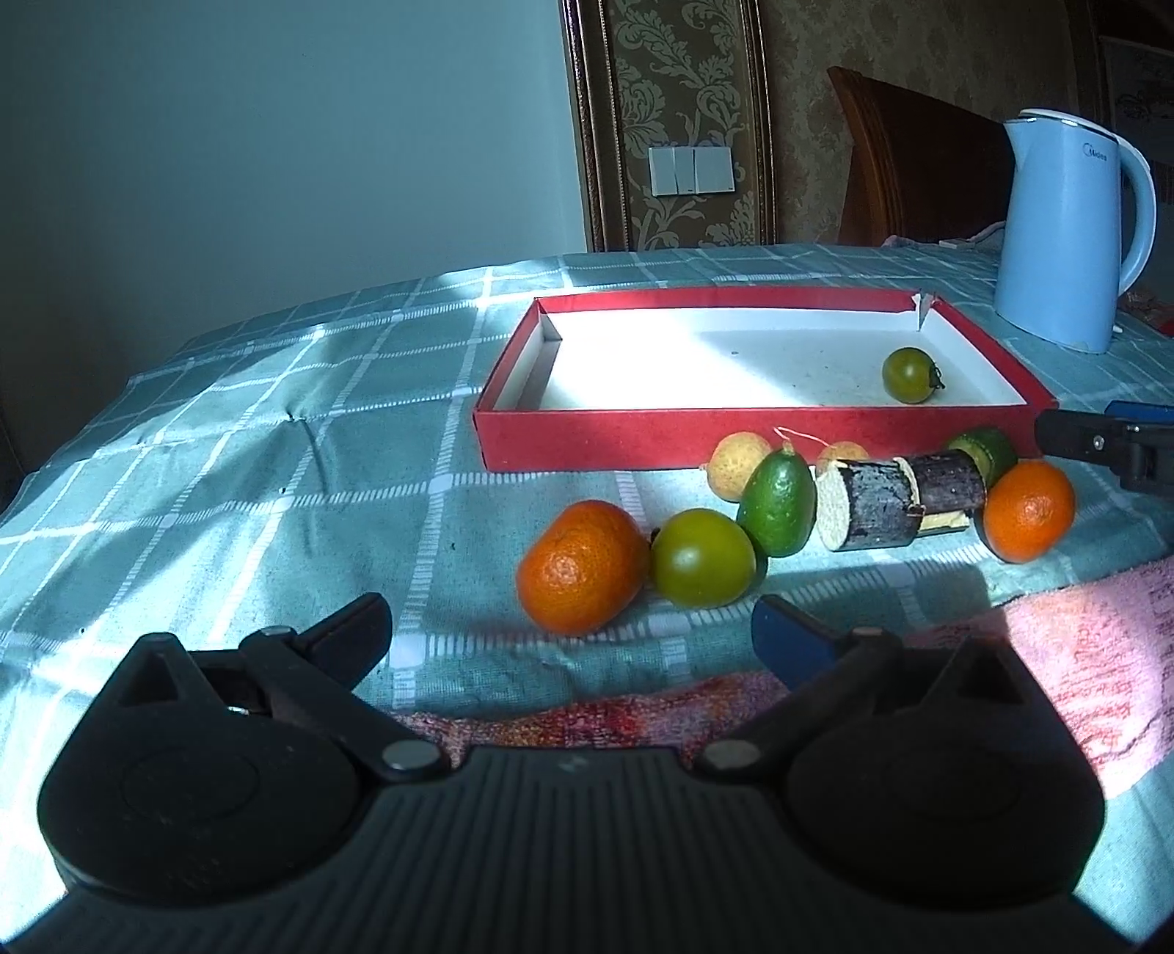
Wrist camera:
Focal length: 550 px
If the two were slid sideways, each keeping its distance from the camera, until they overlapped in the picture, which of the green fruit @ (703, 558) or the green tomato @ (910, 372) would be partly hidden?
the green tomato
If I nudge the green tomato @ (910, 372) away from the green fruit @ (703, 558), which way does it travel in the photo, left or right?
right
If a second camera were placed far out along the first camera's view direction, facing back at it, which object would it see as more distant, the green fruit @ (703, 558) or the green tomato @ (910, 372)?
the green fruit
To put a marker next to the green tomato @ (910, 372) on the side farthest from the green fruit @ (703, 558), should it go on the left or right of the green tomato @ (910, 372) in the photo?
right
